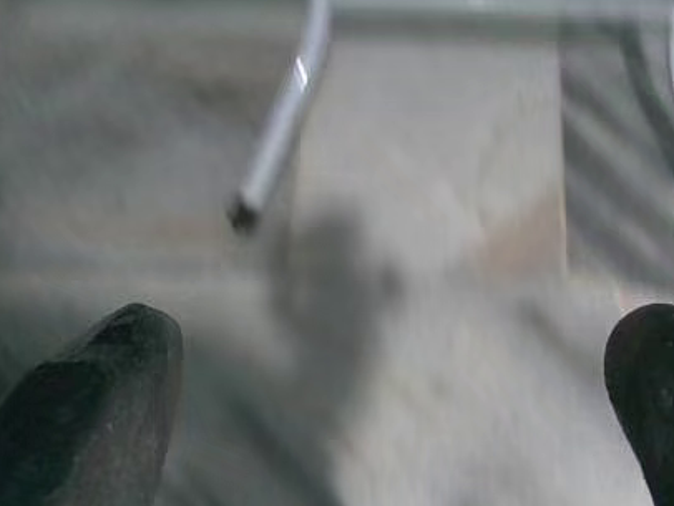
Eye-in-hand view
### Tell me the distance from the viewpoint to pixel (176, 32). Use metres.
I'd say 0.873 metres.

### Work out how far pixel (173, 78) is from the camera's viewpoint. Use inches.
Depth: 33.4 inches.

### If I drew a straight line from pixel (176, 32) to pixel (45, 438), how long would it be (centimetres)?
Estimated: 87.9 centimetres.

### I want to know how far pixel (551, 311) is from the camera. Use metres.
Somewhere near 0.692 metres.

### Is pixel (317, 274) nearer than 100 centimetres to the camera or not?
yes

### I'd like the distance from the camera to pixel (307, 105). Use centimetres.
The camera is 80.7 centimetres from pixel (307, 105).

